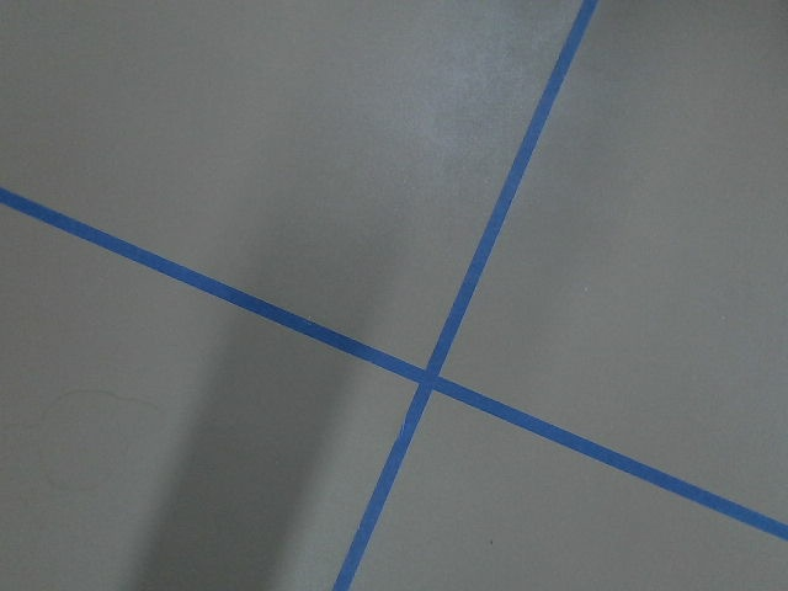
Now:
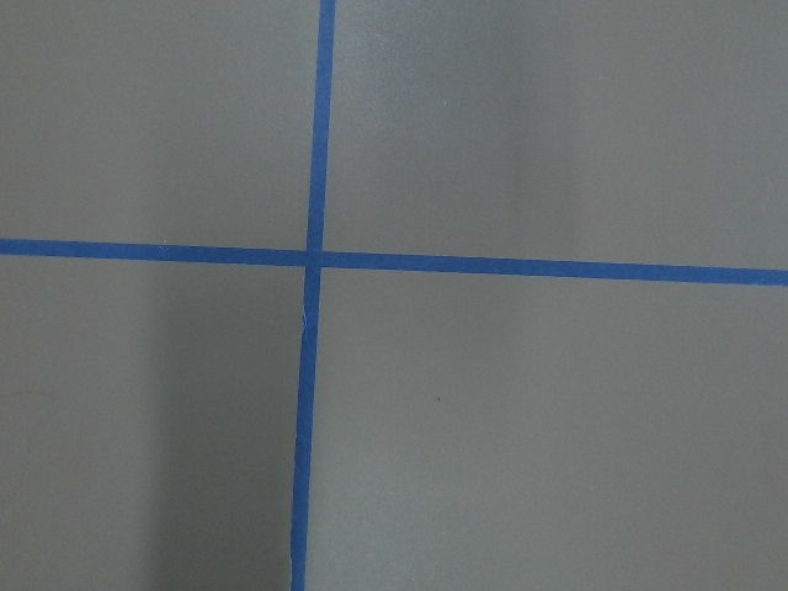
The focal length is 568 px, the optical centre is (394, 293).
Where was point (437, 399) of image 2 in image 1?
[489, 540]
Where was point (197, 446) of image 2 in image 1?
[268, 504]
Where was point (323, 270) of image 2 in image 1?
[433, 392]
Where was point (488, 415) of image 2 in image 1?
[527, 570]
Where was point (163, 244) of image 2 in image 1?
[304, 317]
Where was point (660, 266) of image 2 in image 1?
[718, 494]
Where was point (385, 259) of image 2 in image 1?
[488, 401]
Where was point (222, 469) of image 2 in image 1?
[282, 532]
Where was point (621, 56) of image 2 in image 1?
[745, 301]
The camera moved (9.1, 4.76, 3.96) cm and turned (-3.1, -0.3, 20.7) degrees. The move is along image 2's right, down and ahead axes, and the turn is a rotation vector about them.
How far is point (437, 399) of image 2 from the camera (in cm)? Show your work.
Same point in image 1: (489, 540)
Lens distortion: small
Corrected for the turn = (489, 540) rotated by (3.1, 0.3, -20.7) degrees = (564, 457)
Disparity in x = 564 - 437 = 127 px
Pixels from centre = 564 - 394 = 170 px
Depth = (focal length × move right - pixels from centre × move ahead) / disparity = (568 × 9.1 - 170 × 3.96) / 127 = (5168.8 - 673.2) / 127 = 4495.6 / 127 = 35.4 cm
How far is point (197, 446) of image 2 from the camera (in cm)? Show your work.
Same point in image 1: (268, 504)
Lens distortion: small
Corrected for the turn = (268, 504) rotated by (3.1, 0.3, -20.7) degrees = (349, 500)
Disparity in x = 349 - 197 = 152 px
Pixels from centre = 349 - 394 = -45 px
Depth = (focal length × move right - pixels from centre × move ahead) / disparity = (568 × 9.1 - (-45) × 3.96) / 152 = (5168.8 - (-178.2)) / 152 = 5347 / 152 = 35.2 cm
